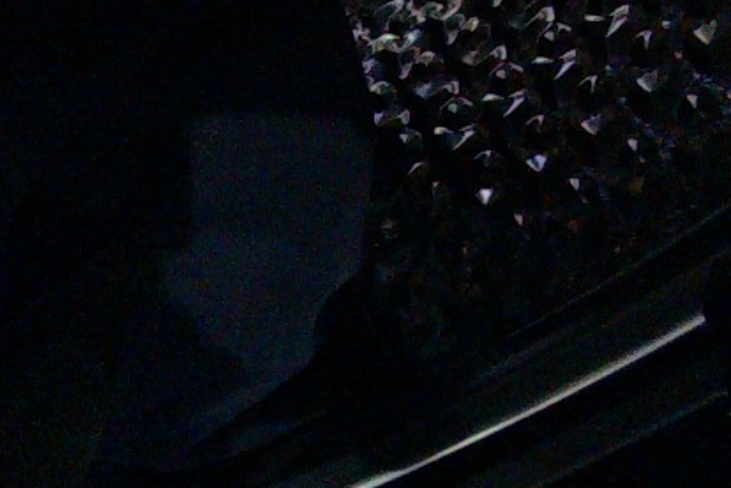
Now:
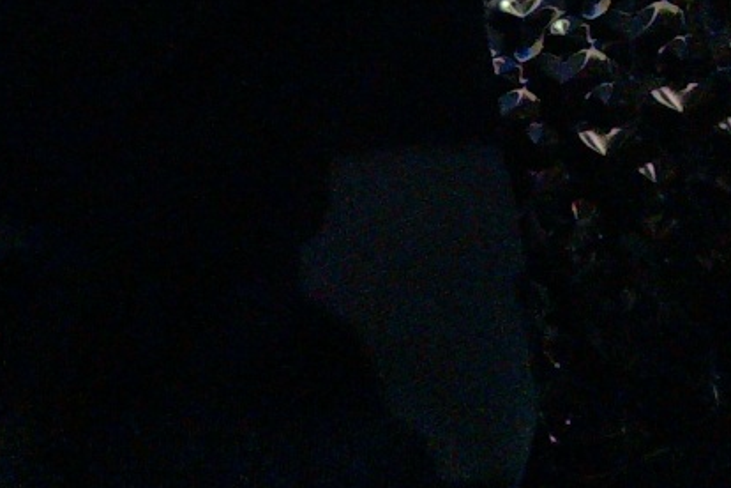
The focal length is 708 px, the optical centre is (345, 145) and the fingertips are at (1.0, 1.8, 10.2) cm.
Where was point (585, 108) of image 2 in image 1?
[440, 116]
